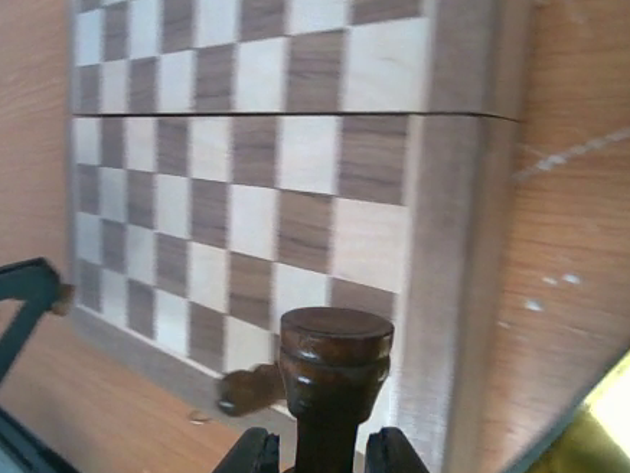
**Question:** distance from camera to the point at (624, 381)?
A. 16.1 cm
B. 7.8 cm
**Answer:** A.

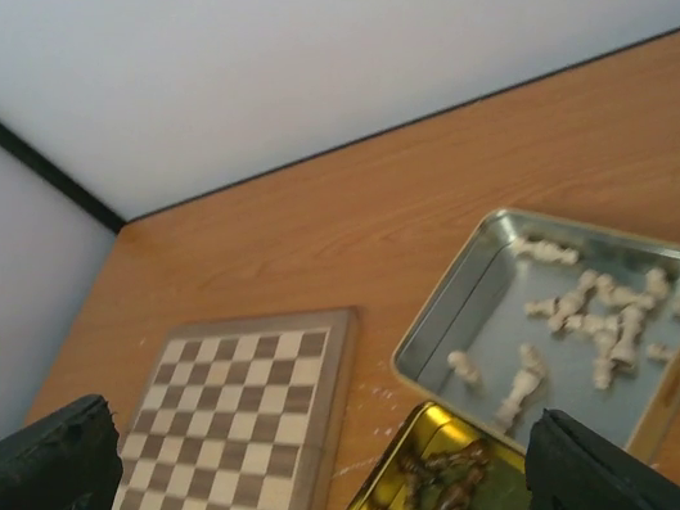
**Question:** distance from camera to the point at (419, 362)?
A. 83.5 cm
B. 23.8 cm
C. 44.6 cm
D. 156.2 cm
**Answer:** C.

